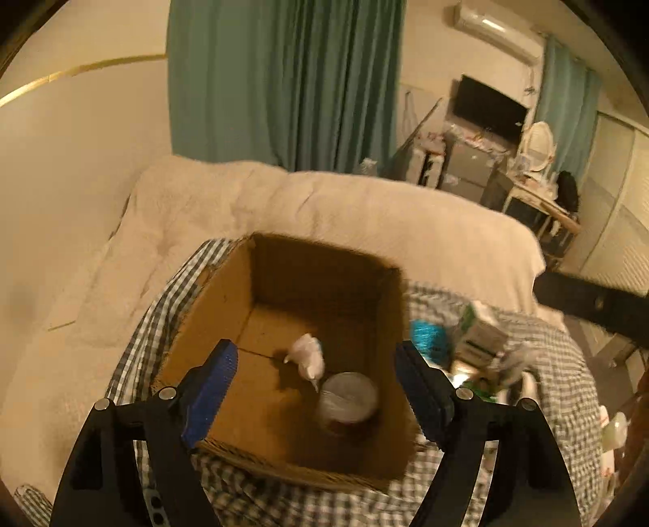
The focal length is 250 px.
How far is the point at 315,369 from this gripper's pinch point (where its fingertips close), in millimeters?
195

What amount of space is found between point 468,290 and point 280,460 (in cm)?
47.4

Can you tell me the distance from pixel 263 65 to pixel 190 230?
1423 mm

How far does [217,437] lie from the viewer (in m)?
0.26

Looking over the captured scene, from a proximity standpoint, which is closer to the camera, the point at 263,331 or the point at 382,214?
the point at 263,331

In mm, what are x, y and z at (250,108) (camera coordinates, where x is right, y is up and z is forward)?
(-412, 1061, 1284)

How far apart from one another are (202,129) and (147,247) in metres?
0.82

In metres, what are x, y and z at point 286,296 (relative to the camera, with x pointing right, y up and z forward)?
(-0.046, -0.032, 0.392)

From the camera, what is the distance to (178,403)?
2.62 inches

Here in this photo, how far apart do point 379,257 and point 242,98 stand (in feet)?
4.70

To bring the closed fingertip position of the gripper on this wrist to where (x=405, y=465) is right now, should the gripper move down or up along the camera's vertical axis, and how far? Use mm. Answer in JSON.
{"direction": "down", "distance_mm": 120}

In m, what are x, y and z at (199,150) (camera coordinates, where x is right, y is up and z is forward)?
(-0.561, 0.610, 1.012)

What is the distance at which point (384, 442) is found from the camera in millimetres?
209

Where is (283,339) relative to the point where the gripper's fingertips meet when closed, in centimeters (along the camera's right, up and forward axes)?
(-4.8, -6.2, 24.5)

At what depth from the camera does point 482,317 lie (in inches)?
12.37

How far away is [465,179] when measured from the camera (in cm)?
164.7

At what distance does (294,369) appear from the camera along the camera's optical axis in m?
0.34

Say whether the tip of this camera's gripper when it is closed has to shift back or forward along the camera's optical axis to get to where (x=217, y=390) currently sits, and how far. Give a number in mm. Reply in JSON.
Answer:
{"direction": "back", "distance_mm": 44}

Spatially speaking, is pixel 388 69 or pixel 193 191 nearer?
pixel 193 191

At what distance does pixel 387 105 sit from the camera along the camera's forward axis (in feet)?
5.66

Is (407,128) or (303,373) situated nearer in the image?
(303,373)

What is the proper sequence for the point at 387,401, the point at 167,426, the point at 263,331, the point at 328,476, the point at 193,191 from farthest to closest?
the point at 193,191 → the point at 263,331 → the point at 387,401 → the point at 328,476 → the point at 167,426

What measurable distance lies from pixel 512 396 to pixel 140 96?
4.156 ft

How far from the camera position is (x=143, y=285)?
16.50 inches

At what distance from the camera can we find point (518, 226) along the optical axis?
2.015ft

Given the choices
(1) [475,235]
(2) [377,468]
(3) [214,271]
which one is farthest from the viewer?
(1) [475,235]

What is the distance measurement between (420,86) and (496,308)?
2.08 metres
